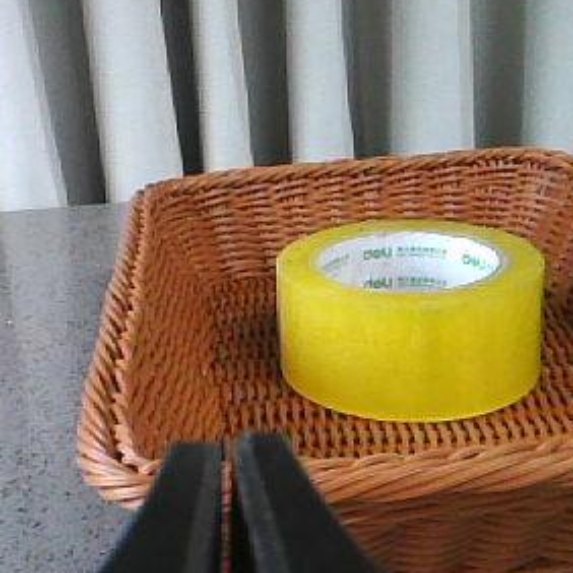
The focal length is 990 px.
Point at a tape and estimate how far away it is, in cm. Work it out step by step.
Pixel: (409, 315)
Edge pixels: (279, 320), (539, 320)
Span in the image = 539 - 279 = 260 px
Physical span ≈ 10.6 cm
Distance from the camera = focal length × physical span / span in the image = 990 × 10.6 / 260 = 40.4 cm
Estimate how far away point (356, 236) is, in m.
0.457
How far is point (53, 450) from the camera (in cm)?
41.5
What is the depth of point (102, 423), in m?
0.298
